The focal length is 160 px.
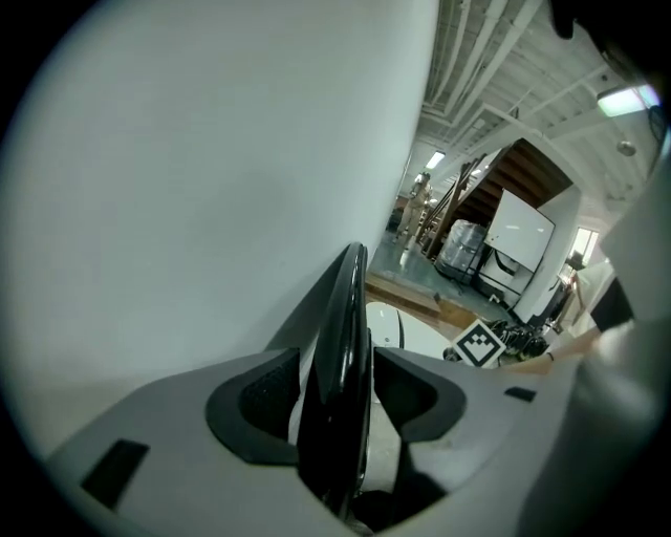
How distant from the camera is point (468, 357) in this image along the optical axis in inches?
7.07

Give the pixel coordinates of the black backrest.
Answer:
[343,305]

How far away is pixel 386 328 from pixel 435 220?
4.785m

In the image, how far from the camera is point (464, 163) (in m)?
2.481

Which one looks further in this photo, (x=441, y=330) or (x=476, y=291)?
(x=476, y=291)

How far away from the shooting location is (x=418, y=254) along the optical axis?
3.444m

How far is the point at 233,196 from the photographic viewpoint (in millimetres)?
63

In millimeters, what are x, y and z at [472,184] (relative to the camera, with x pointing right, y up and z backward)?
(2580, 1649, -2299)

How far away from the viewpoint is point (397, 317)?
82.3 cm

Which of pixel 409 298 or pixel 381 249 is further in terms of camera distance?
pixel 381 249

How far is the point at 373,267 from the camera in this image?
6.720 ft

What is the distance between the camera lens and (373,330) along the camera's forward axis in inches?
27.05

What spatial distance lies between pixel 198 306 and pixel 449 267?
10.466 feet

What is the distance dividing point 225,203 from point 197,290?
43 millimetres

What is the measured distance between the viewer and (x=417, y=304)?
168.3 centimetres

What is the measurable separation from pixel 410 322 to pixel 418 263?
224.5 cm

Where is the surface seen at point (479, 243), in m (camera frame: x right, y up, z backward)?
(2.203, 0.398, -1.982)
